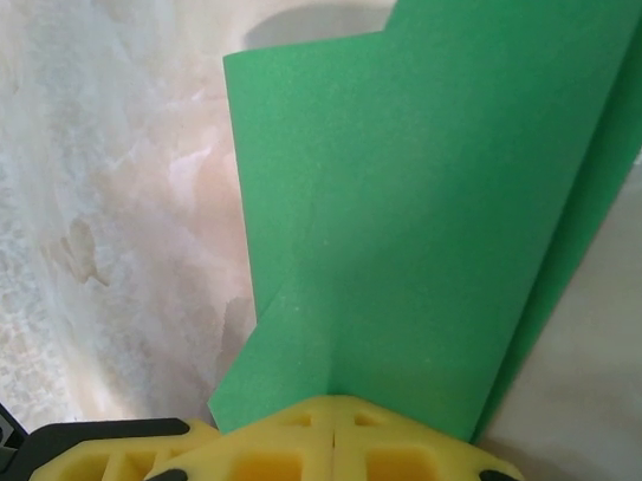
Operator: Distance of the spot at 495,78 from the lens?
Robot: 57mm.
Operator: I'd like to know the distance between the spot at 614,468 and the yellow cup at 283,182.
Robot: Not found.
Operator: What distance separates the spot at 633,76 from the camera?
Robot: 49mm.
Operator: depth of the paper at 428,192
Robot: 67mm.
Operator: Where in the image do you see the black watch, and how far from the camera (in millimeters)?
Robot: No black watch in view.
